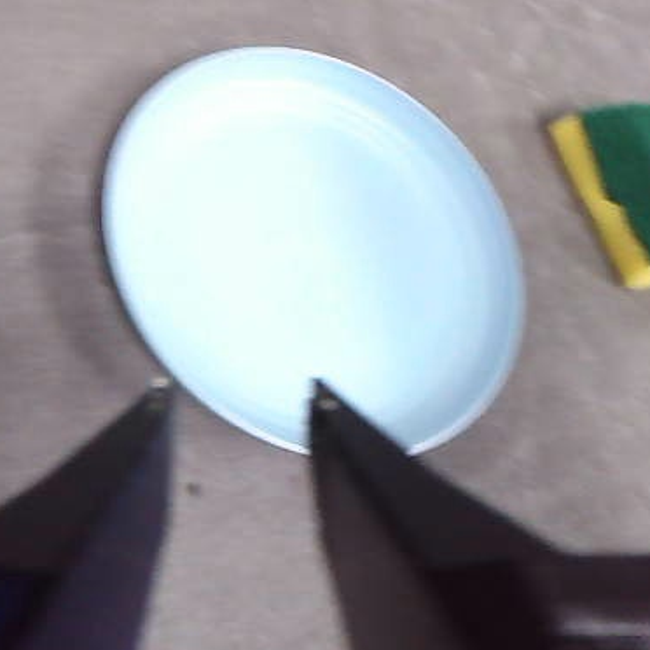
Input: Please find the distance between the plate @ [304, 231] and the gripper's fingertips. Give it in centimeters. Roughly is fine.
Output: 25 centimeters
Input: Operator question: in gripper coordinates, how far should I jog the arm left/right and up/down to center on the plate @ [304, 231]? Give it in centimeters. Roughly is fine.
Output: 3 centimeters right, 5 centimeters down
